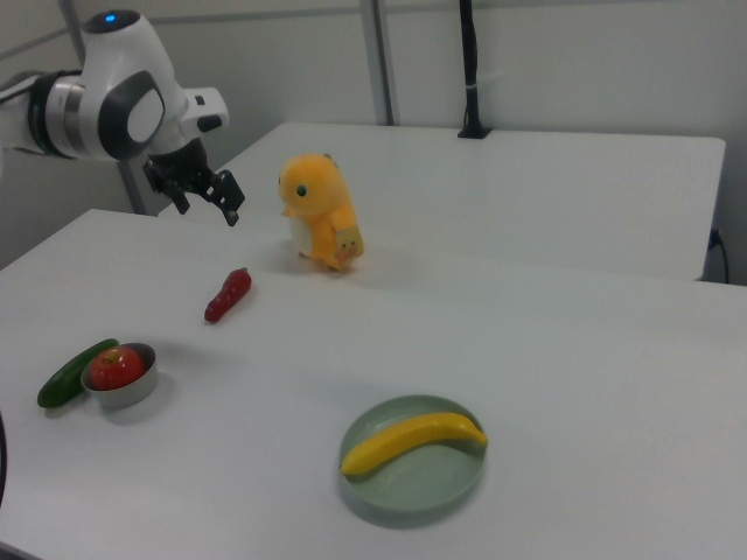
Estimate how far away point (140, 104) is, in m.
0.836
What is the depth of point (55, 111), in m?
0.824
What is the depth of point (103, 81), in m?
0.820
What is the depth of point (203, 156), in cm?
101.5
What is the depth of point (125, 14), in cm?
85.8
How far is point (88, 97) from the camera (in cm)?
81.5
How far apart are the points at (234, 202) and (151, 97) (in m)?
0.228
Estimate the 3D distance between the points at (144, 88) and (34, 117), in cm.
13.2
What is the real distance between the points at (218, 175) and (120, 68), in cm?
22.5
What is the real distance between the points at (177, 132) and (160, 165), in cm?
6.7
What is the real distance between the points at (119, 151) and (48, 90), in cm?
10.8
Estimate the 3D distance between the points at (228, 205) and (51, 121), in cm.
28.5
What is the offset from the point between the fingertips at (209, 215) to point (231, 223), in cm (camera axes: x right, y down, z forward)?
4.0, 1.5, -2.6
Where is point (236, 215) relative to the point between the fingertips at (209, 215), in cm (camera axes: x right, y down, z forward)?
4.8, 0.3, -2.8
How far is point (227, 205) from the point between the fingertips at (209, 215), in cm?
7.2
